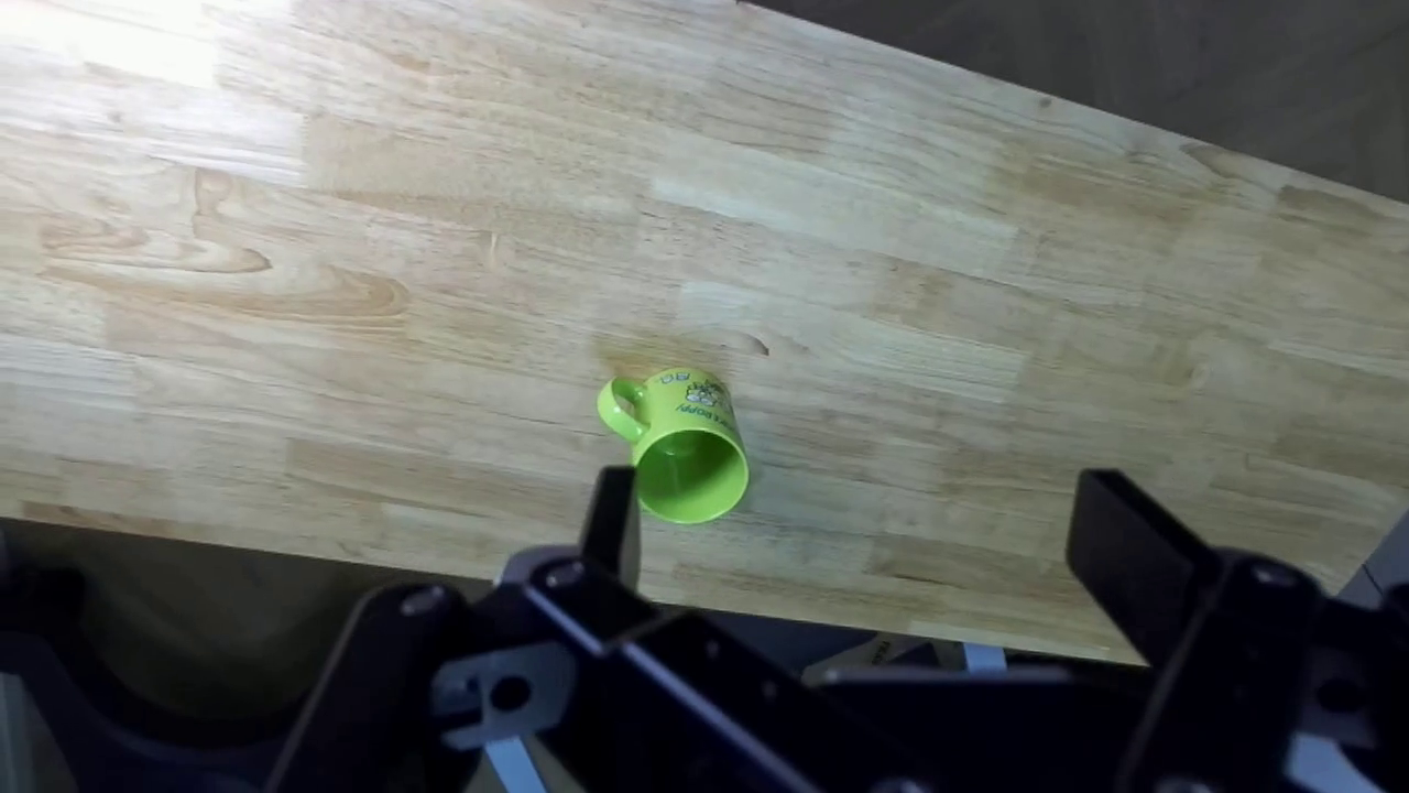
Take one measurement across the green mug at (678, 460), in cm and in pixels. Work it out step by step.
Real span ≈ 11.9 cm
Edge pixels: (656, 374), (695, 522)
Span in the image = √((695 − 656)² + (522 − 374)²) = 153 px
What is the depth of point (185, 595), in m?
1.575
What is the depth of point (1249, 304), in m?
0.676
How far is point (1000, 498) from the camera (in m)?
0.751
